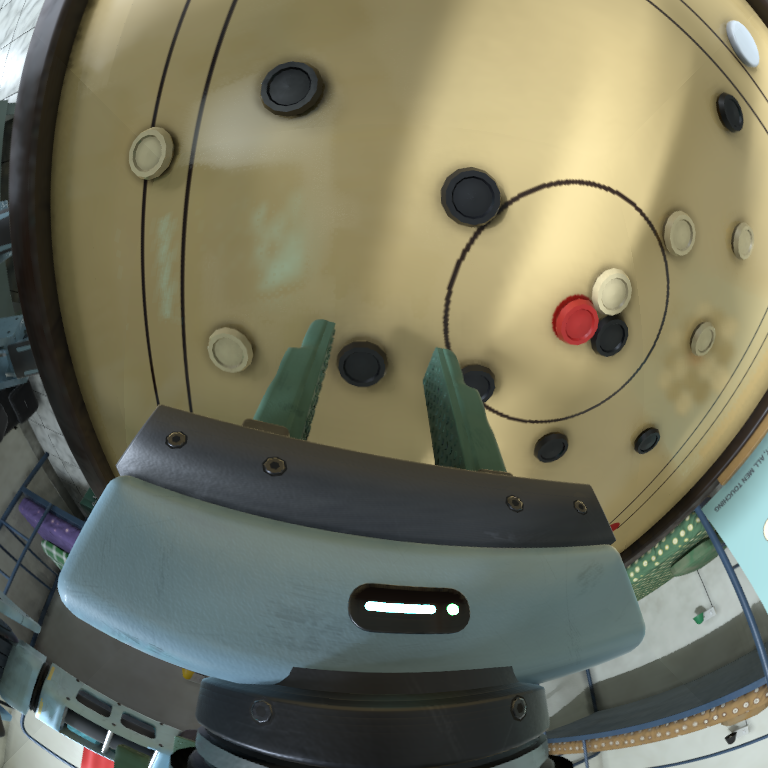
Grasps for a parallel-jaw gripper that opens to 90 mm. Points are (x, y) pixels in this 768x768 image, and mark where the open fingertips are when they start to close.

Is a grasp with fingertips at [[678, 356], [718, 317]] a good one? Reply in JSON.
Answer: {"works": true}

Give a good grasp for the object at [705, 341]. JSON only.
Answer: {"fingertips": [[685, 363], [714, 310]]}

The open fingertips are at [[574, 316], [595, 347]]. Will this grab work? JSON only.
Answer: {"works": false, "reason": "too_narrow"}

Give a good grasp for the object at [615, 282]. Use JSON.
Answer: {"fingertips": [[559, 357], [630, 257]]}

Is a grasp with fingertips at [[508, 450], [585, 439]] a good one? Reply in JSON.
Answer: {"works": true}

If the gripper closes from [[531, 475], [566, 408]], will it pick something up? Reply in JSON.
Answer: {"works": true}

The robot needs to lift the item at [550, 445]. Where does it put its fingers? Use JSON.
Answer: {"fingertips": [[521, 459], [577, 428]]}

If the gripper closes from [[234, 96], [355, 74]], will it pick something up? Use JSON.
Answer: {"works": true}

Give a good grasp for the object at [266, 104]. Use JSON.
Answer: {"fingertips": [[254, 127], [336, 56]]}

